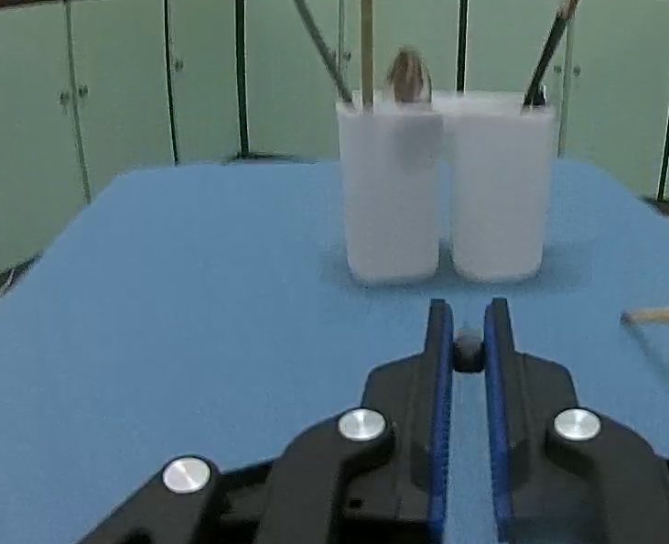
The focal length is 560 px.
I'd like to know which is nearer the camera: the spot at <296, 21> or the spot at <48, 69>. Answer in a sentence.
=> In the depth comparison of the spot at <296, 21> and the spot at <48, 69>, the closer one is the spot at <48, 69>.
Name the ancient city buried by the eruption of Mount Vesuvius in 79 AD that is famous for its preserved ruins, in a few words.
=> Pompeii
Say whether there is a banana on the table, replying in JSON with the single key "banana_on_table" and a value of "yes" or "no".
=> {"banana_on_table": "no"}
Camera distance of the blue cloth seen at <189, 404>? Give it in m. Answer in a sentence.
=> The picture puts the blue cloth seen at <189, 404> at a depth of 0.29 metres.
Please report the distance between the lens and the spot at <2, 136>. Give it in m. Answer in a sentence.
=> The depth of the spot at <2, 136> is 1.31 metres.
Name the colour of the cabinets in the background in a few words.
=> Pale green
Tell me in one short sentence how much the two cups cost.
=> I can't tell what the cups cost from a photo.
